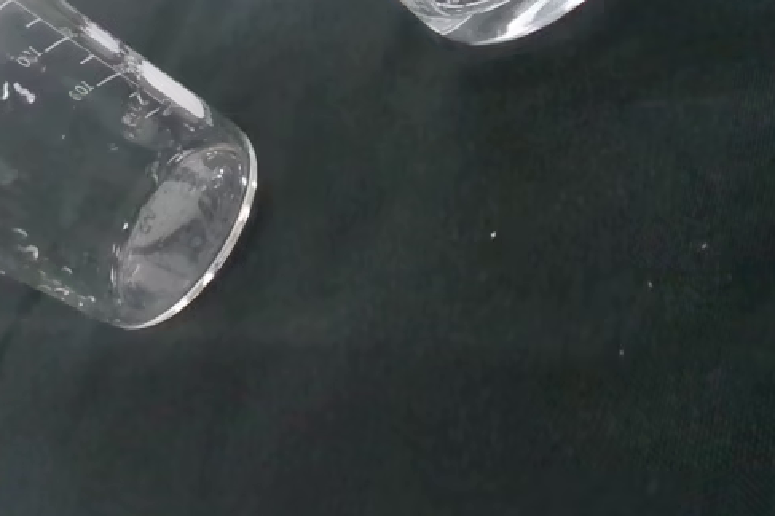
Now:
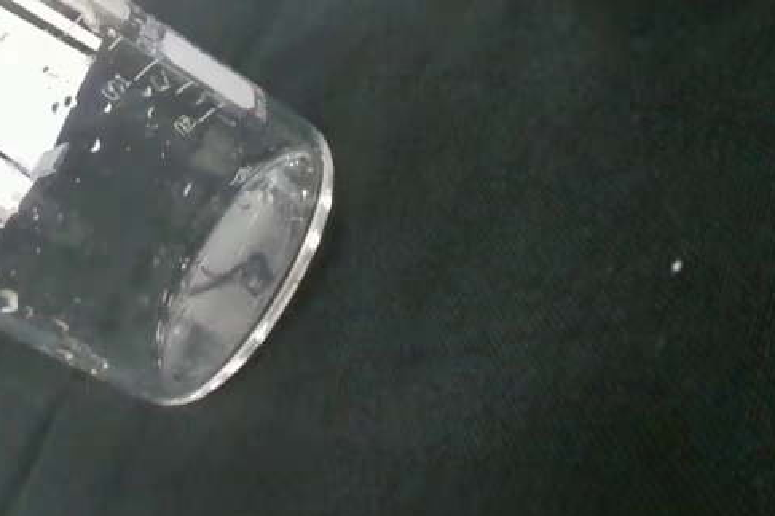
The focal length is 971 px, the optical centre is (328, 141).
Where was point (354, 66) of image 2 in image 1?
[264, 81]
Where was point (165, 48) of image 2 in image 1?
[145, 72]
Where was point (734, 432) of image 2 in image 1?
[520, 320]
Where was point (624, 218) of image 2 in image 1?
[465, 206]
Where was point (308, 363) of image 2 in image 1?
[250, 295]
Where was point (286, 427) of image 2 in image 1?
[236, 337]
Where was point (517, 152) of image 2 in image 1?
[397, 160]
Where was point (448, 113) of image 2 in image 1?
[346, 128]
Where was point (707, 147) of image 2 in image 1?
[512, 167]
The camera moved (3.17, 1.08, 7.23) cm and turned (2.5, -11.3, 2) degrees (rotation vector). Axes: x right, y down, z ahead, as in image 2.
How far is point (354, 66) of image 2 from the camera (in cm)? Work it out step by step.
Match in image 1: (264, 81)
Lens distortion: small
Without the rotation = (264, 81) rotated by (-2.5, 11.3, -2) degrees = (455, 122)
Parallax in x = 455 − 354 = 101 px
Pixels from centre = 455 − 328 = 127 px
Depth = (focal length × move right − pixels from centre × move ahead) / parallax = (971 × 3.17 − 127 × 7.23) / 101 = (3078.07 − 918.21) / 101 = 2159.86 / 101 = 21.4 cm
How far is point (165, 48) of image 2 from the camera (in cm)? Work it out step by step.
Match in image 1: (145, 72)
Lens distortion: small
Without the rotation = (145, 72) rotated by (-2.5, 11.3, -2) degrees = (337, 118)
Parallax in x = 337 − 165 = 172 px
Pixels from centre = 337 − 328 = 9 px
Depth = (focal length × move right − pixels from centre × move ahead) / parallax = (971 × 3.17 − 9 × 7.23) / 172 = (3078.07 − 65.07) / 172 = 3013 / 172 = 17.5 cm
